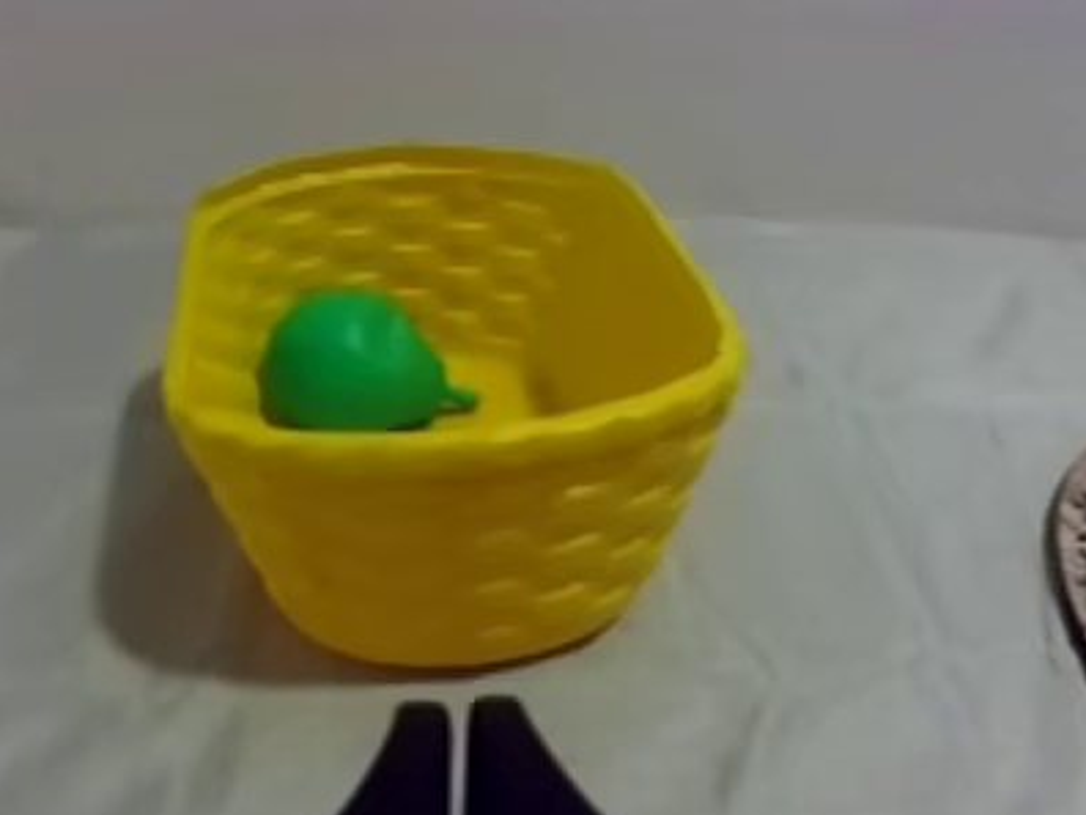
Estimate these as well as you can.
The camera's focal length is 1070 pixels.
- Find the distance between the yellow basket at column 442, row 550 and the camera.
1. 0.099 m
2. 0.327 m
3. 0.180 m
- 2
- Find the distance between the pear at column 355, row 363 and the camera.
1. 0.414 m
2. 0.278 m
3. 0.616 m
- 1
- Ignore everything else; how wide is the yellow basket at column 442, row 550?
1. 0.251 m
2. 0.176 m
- 2
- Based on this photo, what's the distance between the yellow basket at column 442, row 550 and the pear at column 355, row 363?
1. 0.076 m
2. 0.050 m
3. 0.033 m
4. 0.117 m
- 4
